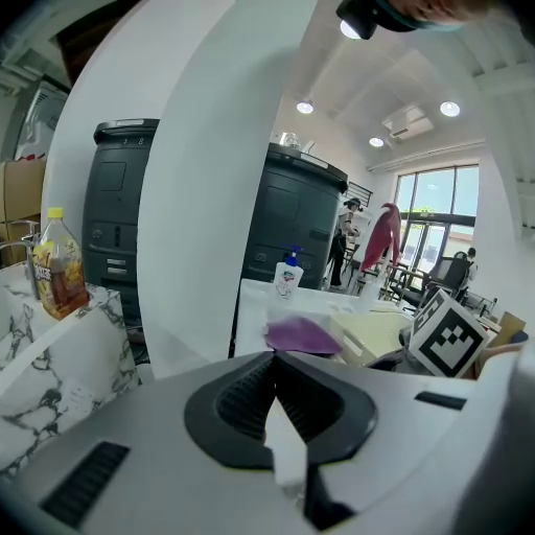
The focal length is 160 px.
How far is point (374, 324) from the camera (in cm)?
47.8
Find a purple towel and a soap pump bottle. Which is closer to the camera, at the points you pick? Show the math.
Purple towel: pixel (296, 333), depth ≈ 29.9 cm
Soap pump bottle: pixel (289, 274), depth ≈ 41.8 cm
Depths: 29.9 < 41.8
Answer: purple towel
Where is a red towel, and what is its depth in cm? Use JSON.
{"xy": [387, 229], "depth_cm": 36.4}
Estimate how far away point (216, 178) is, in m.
0.234
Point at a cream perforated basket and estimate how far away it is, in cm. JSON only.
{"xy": [366, 348], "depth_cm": 29.9}
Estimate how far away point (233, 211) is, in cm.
25.5
